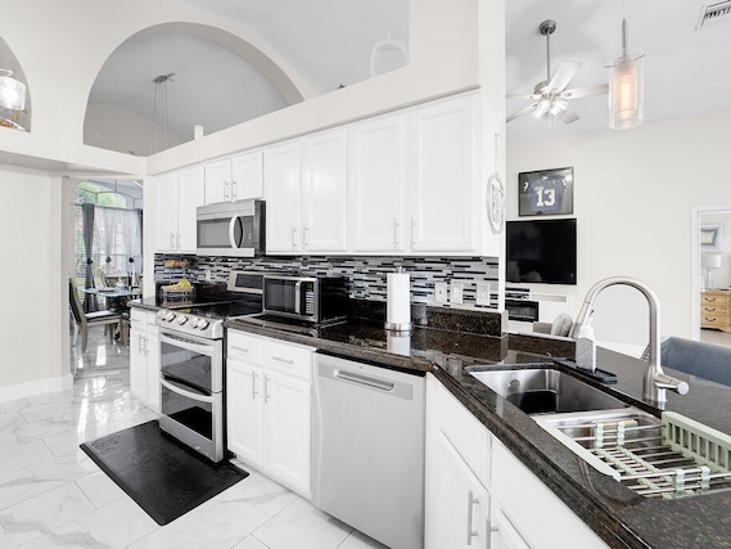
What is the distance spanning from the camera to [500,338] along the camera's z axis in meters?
2.07

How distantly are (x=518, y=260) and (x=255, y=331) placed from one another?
13.9 feet

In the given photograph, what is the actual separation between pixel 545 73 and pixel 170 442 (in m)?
4.95

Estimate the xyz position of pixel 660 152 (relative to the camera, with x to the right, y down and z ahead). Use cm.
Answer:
(365, -150, 451)

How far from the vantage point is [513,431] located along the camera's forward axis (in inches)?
36.9

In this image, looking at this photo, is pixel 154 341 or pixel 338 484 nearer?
pixel 338 484

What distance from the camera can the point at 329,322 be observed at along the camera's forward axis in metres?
2.43

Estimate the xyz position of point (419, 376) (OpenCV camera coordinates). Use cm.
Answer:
(24, 45, 162)

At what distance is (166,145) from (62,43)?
10.6ft

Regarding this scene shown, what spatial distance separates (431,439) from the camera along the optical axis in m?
1.57

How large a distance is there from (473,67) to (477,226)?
82 cm

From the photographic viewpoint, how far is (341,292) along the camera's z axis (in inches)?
103

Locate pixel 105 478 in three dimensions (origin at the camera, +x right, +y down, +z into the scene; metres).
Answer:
(-1.64, 1.29, 2.37)

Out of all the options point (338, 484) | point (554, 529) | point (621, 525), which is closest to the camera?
point (621, 525)

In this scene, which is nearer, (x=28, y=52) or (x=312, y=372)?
(x=312, y=372)

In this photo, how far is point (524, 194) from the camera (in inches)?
214

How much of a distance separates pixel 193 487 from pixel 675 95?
585cm

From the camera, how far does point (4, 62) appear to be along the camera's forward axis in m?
3.28

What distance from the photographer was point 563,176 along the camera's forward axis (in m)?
5.14

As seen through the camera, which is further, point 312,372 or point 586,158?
point 586,158

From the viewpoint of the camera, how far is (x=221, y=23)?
12.8 feet

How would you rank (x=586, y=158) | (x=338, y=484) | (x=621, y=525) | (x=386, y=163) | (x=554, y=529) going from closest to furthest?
1. (x=621, y=525)
2. (x=554, y=529)
3. (x=338, y=484)
4. (x=386, y=163)
5. (x=586, y=158)

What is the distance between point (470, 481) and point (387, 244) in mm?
1393
